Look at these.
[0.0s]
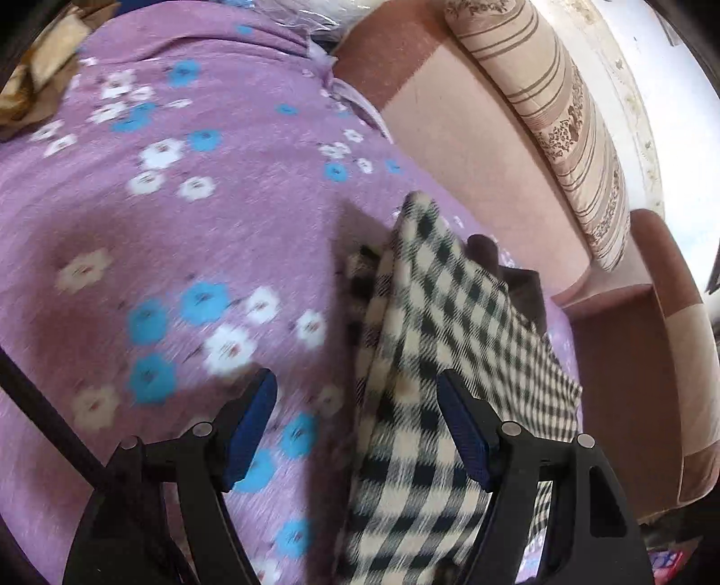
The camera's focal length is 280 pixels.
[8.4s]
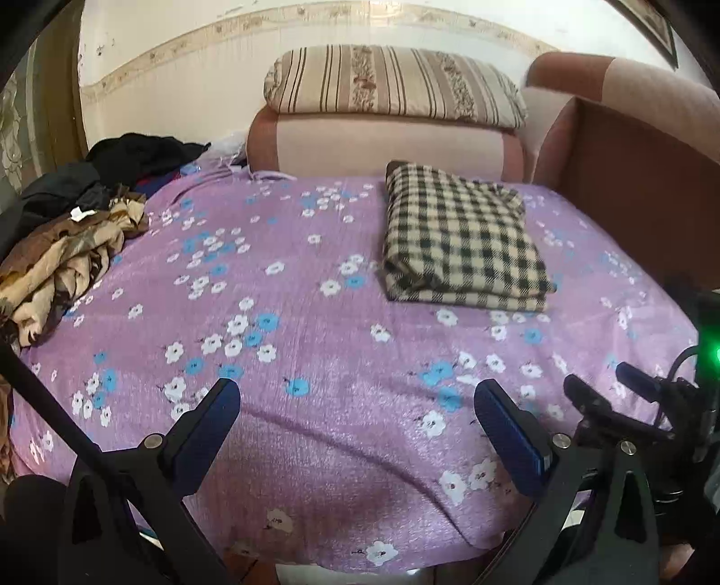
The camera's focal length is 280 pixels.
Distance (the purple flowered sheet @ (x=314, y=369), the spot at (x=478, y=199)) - 33.9 centimeters
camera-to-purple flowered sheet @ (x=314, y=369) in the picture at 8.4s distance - 23.2 centimeters
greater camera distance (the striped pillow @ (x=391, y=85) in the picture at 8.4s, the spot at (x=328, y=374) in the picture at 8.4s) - the striped pillow @ (x=391, y=85) in the picture at 8.4s
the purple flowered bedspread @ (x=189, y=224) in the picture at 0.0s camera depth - 12.2 centimeters
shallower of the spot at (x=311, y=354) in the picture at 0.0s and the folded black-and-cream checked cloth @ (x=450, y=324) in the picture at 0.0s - the spot at (x=311, y=354) in the picture at 0.0s
